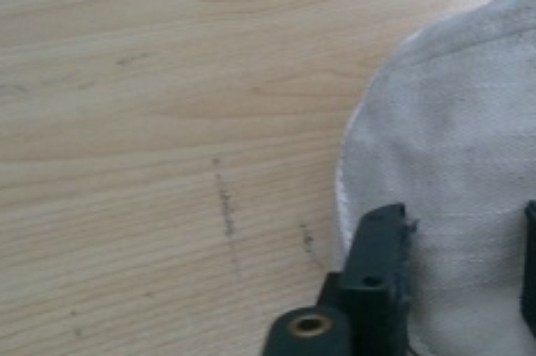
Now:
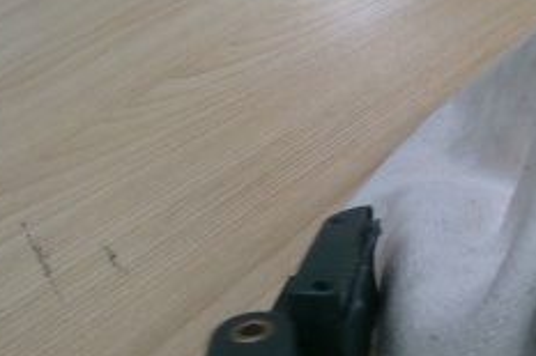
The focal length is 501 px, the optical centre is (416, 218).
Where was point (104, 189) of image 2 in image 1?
[315, 153]
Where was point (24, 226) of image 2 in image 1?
[216, 163]
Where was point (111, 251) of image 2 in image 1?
[307, 232]
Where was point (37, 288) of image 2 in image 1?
[214, 245]
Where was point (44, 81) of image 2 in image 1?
[276, 6]
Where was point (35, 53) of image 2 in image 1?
out of view
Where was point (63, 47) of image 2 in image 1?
out of view
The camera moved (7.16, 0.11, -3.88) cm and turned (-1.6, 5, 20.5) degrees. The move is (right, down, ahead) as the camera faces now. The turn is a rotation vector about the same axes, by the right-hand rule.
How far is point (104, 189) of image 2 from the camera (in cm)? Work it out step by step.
Match in image 1: (315, 153)
Lens distortion: small
Without the rotation = (315, 153) rotated by (1.6, -5, -20.5) degrees = (250, 186)
Parallax in x = 250 - 104 = 146 px
Pixels from centre = 250 - 416 = -166 px
Depth = (focal length · move right - pixels from centre · move ahead) / parallax = (501 · 7.16 - (-166) · (-3.88)) / 146 = (3587.16 - 644.08) / 146 = 2943.08 / 146 = 20.2 cm
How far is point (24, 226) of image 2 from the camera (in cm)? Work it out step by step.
Match in image 1: (216, 163)
Lens distortion: too large to triangulate
Estimated depth ≈ 19.2 cm
